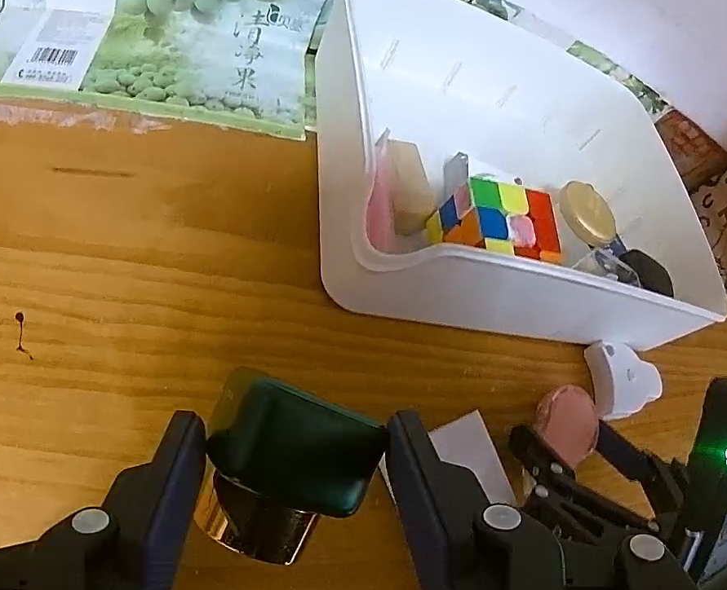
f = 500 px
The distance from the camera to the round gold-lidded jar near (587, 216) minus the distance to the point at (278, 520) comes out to 23.0 centimeters.
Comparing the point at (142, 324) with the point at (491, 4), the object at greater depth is the point at (491, 4).
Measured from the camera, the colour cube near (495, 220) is 24.5 centimeters away.
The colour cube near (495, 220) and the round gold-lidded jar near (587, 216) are 13.0 centimeters apart.
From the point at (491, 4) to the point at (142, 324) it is 34.3 centimeters.
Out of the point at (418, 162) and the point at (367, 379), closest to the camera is the point at (367, 379).
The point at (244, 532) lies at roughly 10.1 centimeters from the camera.
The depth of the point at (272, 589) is 19.2 centimeters.
